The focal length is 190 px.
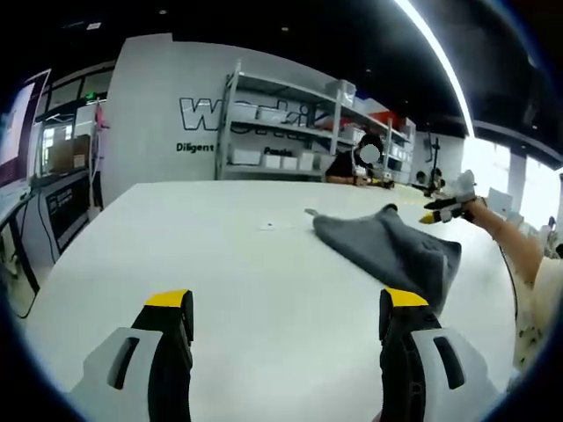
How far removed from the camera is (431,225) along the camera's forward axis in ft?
1.95

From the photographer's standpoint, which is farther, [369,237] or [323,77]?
[323,77]

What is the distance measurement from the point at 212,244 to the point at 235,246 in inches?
1.67

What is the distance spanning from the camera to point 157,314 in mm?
73

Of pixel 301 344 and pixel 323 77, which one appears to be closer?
pixel 301 344

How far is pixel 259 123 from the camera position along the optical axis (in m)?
1.92

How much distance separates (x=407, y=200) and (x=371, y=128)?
10.899ft

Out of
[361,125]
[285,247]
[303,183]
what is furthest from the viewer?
[361,125]

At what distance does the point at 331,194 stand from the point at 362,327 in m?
0.76

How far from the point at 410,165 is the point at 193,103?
5.19 metres

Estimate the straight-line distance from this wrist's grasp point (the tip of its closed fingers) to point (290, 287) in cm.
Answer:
12.5

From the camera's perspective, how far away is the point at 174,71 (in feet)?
5.33

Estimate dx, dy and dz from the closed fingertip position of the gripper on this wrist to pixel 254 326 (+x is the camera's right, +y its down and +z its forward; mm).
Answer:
(-29, 69, 42)

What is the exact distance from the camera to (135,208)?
0.41 metres

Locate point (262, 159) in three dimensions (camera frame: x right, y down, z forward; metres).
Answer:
(-0.306, -0.707, 2.476)

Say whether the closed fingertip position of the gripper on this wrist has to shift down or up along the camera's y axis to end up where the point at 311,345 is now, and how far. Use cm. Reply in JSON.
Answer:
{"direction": "down", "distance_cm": 8.2}

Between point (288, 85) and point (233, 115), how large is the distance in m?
0.79

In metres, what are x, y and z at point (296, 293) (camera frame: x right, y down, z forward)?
(0.015, 0.106, 0.226)

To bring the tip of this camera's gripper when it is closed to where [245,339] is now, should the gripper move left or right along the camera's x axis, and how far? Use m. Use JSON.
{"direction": "left", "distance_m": 0.036}

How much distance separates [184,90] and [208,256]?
2.58 meters

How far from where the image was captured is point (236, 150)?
7.277ft

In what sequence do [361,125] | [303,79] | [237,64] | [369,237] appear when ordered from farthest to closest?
1. [361,125]
2. [303,79]
3. [237,64]
4. [369,237]

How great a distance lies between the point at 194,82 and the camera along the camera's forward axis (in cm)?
185.8

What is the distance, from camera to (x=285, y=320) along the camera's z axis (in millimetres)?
179

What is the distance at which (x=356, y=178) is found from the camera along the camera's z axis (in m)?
1.38

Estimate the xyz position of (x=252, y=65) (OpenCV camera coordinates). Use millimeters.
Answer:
(-496, -2196, 2150)
